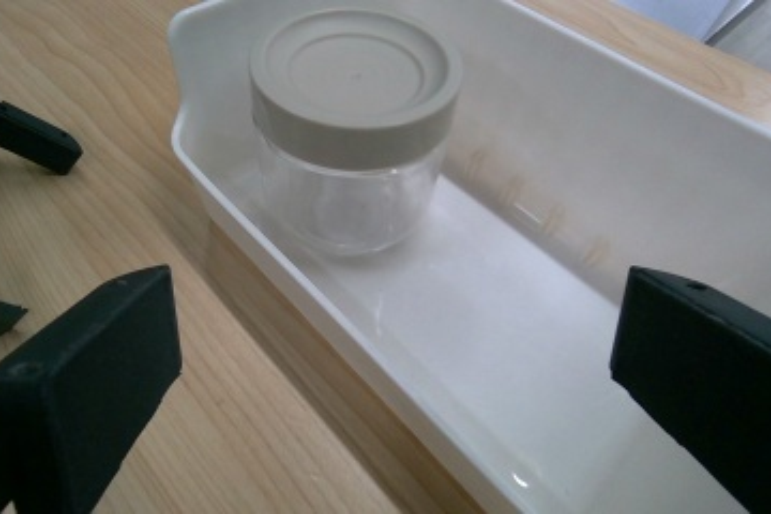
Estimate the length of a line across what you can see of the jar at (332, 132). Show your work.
True size ≈ 6.9 cm
Opposite edges: (258, 132), (446, 132)
Size in pixels = 446 - 258 = 188 px
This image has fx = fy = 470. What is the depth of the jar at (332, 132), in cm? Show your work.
Depth = focal length · true size / size in pixels = 470 · 6.9 / 188 = 17.2 cm
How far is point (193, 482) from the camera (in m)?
0.171
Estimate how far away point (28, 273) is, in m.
0.218
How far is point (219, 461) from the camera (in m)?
0.175
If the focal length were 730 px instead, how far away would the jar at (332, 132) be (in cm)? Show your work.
Depth = focal length · true size / size in pixels = 730 · 6.9 / 188 = 26.8 cm
